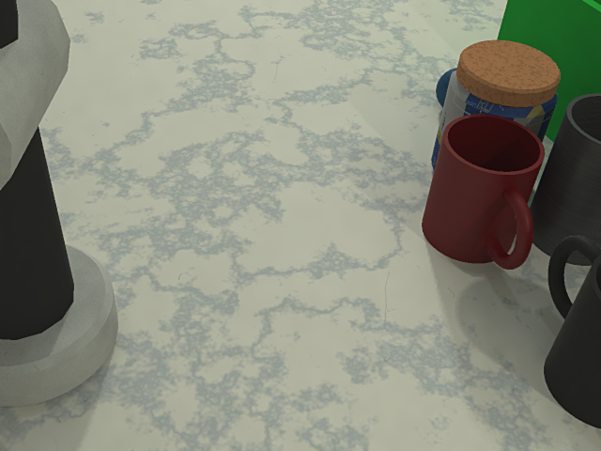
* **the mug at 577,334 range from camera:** 0.39 m.
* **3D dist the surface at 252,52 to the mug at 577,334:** 0.43 m.
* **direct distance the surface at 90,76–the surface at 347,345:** 0.37 m.
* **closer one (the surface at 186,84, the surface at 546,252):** The surface at 546,252.
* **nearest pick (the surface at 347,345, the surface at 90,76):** The surface at 347,345.
